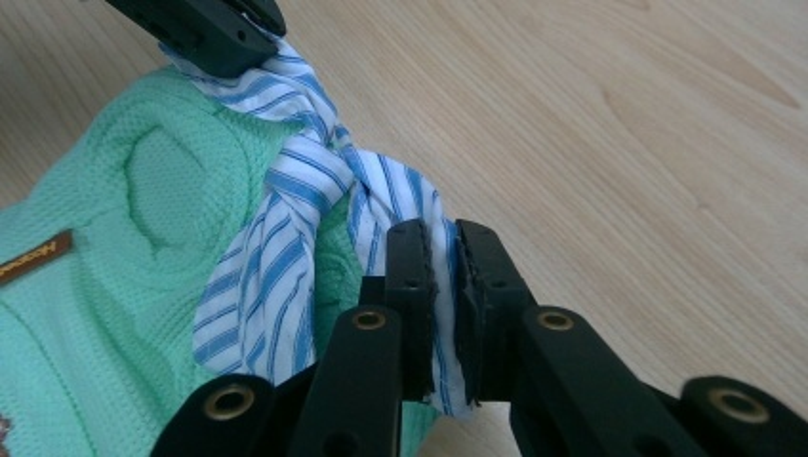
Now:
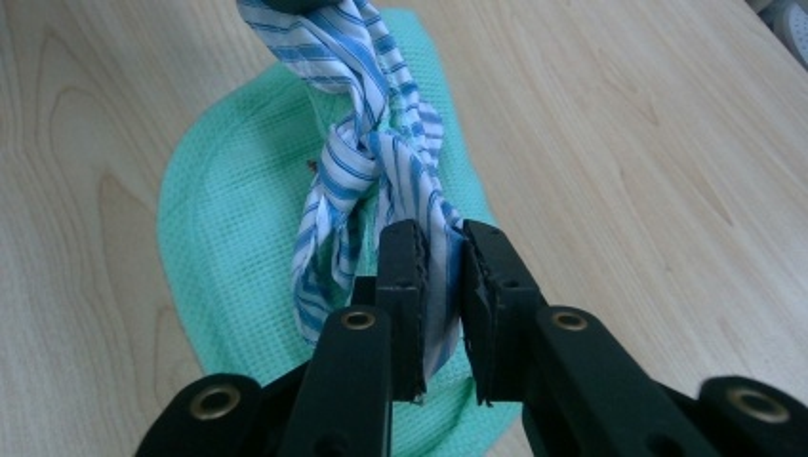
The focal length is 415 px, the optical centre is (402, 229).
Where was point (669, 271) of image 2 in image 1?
[705, 207]
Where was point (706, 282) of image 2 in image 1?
[769, 206]
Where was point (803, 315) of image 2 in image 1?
out of view
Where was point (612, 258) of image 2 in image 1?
[612, 216]
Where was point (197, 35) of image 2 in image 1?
[64, 128]
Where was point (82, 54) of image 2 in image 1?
out of view
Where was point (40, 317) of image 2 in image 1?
out of view
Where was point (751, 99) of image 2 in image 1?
out of view
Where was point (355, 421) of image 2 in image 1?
on the gripper
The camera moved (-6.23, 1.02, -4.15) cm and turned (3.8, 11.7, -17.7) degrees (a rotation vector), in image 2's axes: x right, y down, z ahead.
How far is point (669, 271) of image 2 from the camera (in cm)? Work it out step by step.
In image 1: (705, 207)
Lens distortion: small
With the camera's turn undone = (705, 207) rotated by (-3.8, -11.7, 17.7) degrees = (582, 306)
Parallax in x = 582 − 669 = -87 px
Pixels from centre = 582 − 402 = 180 px
Depth = (focal length × move right − pixels from centre × move ahead) / parallax = (415 × (-6.23) − 180 × (-4.15)) / (-87) = (-2585.45 − (-747)) / (-87) = -1838.45 / (-87) = 21.1 cm
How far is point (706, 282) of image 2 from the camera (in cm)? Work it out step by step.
In image 1: (769, 206)
Lens distortion: small
With the camera's turn undone = (769, 206) rotated by (-3.8, -11.7, 17.7) degrees = (630, 321)
Parallax in x = 630 − 706 = -76 px
Pixels from centre = 630 − 402 = 228 px
Depth = (focal length × move right − pixels from centre × move ahead) / parallax = (415 × (-6.23) − 228 × (-4.15)) / (-76) = (-2585.45 − (-946.2)) / (-76) = -1639.25 / (-76) = 21.6 cm
